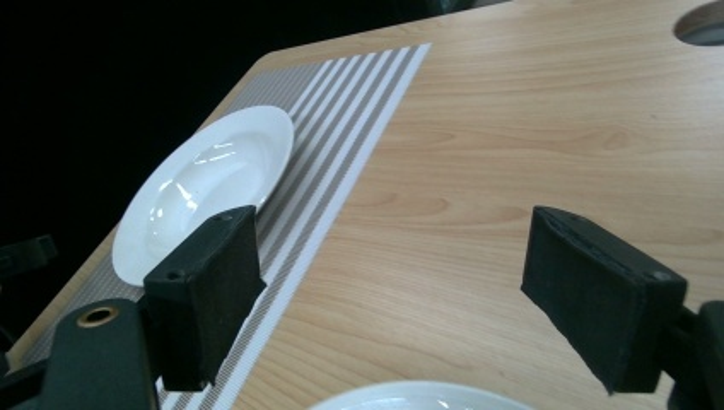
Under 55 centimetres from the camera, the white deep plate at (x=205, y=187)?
Yes.

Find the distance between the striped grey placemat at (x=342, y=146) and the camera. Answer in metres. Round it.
Depth: 0.34 metres.

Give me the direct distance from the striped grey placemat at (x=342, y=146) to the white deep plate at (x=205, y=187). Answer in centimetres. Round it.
approx 17 centimetres

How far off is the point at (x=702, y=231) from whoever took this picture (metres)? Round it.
The camera is 0.17 metres from the point at (x=702, y=231).

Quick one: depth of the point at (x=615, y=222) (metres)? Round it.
About 0.19 metres from the camera.

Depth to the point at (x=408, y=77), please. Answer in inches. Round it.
Maybe 14 inches.

